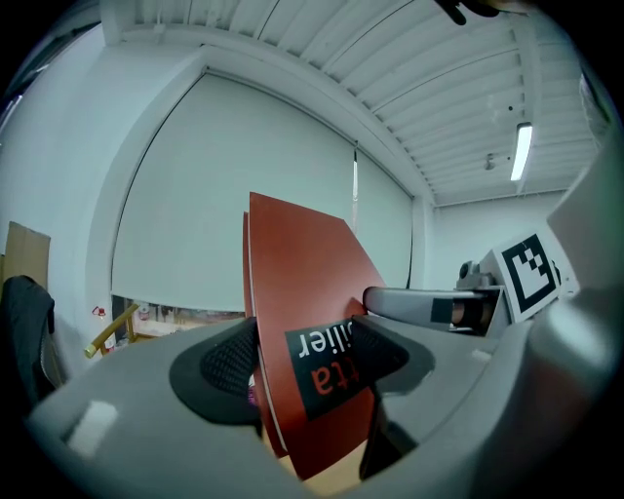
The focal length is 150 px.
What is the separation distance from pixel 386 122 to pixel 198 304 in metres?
2.567

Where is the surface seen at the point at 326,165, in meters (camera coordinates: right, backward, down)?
(0.177, -1.236, -0.732)

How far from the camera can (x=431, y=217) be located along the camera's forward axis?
2.593 metres

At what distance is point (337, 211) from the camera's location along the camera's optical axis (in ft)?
4.194

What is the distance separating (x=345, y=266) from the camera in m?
0.132

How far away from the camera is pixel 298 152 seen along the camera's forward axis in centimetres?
108.7

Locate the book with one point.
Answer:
(303, 322)

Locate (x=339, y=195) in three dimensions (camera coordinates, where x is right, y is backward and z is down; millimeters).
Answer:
(306, -1307, -466)

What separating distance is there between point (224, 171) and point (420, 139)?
241.0 centimetres

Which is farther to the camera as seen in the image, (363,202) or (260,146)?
(363,202)

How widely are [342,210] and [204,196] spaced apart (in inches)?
43.15

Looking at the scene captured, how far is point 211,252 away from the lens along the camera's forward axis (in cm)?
75.0

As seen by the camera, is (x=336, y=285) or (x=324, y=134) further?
(x=324, y=134)

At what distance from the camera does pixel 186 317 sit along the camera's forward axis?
0.681 meters

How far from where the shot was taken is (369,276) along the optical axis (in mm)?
139

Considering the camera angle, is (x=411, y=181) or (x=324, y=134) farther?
(x=411, y=181)

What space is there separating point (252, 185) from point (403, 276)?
7.890 ft

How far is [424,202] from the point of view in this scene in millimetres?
2338
